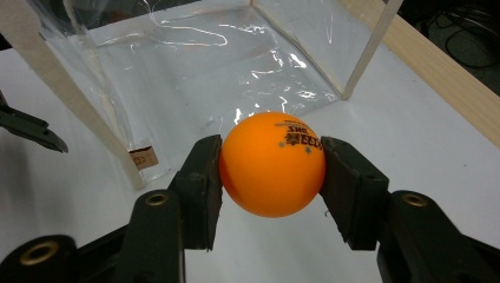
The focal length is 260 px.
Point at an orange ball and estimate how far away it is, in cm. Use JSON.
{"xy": [271, 160], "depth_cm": 7.7}
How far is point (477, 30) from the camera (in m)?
1.391
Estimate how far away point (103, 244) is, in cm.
6.4
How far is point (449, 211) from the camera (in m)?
0.239
